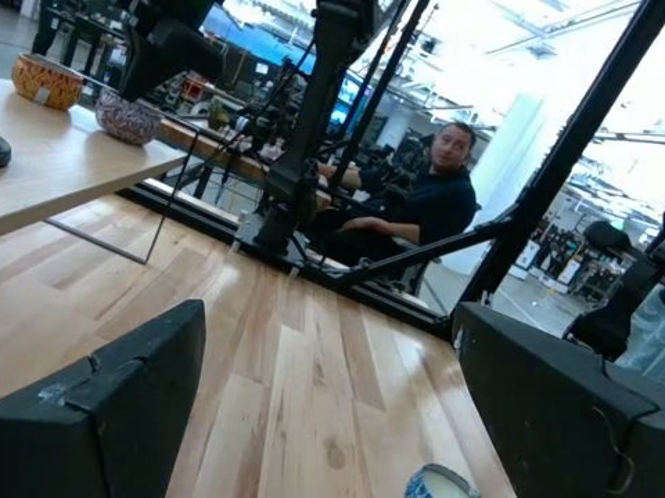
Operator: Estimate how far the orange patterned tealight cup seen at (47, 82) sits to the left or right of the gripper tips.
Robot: left by 24.9 cm
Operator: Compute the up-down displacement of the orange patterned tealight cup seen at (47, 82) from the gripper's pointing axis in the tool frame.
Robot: up by 6.4 cm
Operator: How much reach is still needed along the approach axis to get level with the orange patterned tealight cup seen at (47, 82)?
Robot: 36.1 cm
